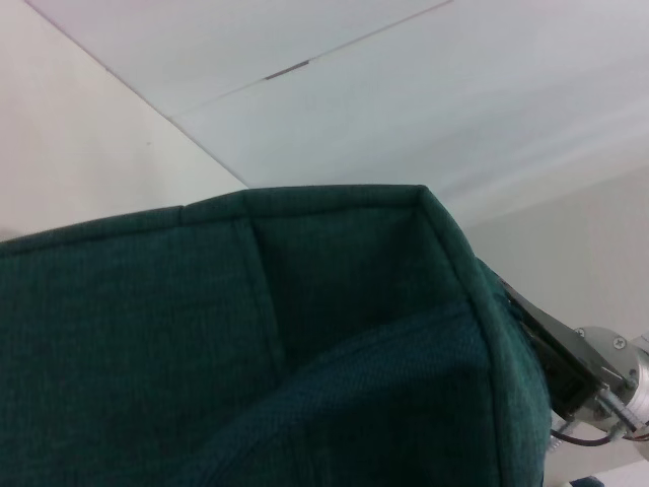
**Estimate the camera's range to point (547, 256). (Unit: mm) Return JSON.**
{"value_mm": 1490}

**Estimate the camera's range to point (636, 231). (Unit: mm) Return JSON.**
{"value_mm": 1466}

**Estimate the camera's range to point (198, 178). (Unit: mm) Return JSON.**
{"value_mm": 616}

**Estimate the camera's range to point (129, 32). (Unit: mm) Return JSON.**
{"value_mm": 442}

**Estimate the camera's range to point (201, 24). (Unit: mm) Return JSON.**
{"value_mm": 455}

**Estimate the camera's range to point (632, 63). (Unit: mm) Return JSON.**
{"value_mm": 773}

